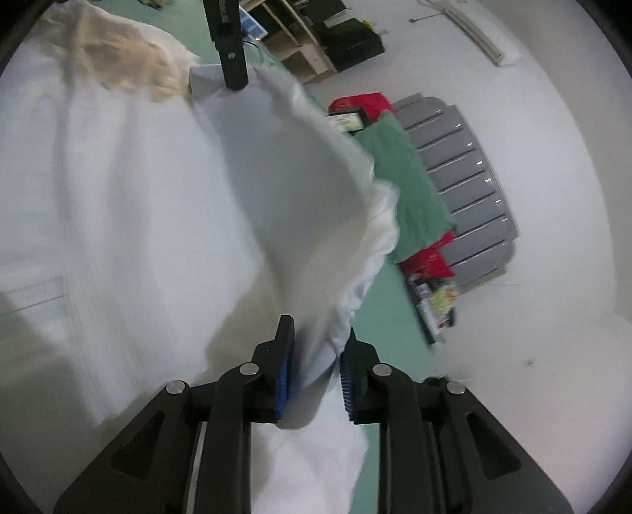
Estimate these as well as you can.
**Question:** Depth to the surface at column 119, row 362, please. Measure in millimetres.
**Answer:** About 63 mm from the camera.

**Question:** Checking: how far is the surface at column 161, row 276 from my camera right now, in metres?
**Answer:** Its depth is about 0.096 m.

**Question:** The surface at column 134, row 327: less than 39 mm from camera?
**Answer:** No

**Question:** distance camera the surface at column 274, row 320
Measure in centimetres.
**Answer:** I'd estimate 14.9 cm.

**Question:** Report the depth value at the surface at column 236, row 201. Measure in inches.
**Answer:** Roughly 6.5 in.

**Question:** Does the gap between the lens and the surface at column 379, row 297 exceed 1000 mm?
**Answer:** No

